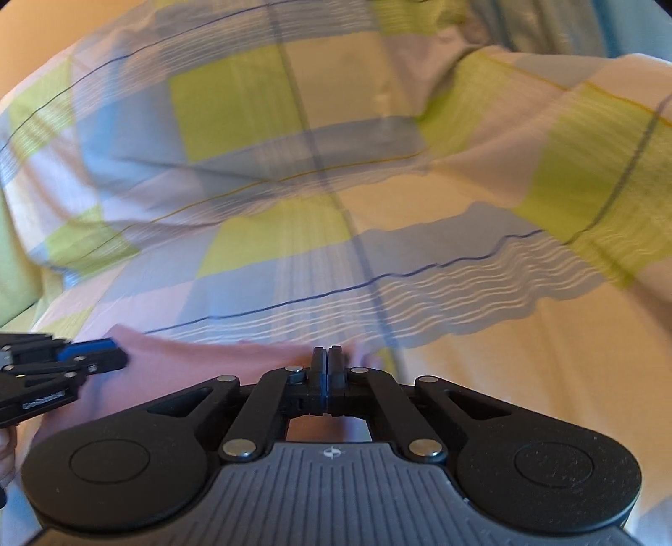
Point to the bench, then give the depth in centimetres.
not found
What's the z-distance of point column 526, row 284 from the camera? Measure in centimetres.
17.7 cm
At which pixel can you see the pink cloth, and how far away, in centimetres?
column 209, row 365, 18.6 cm
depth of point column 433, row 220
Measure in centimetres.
27.9 cm
